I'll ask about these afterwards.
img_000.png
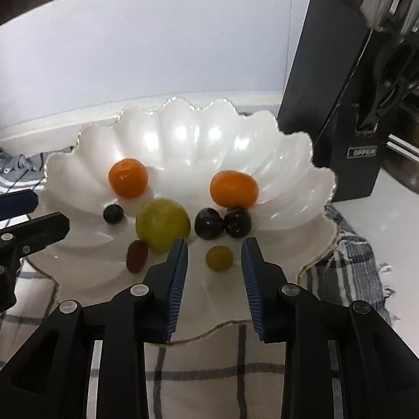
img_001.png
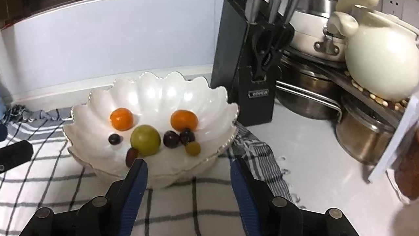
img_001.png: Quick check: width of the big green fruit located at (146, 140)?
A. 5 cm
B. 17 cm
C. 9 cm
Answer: A
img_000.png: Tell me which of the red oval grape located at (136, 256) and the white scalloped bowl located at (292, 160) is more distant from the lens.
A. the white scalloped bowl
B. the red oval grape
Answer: A
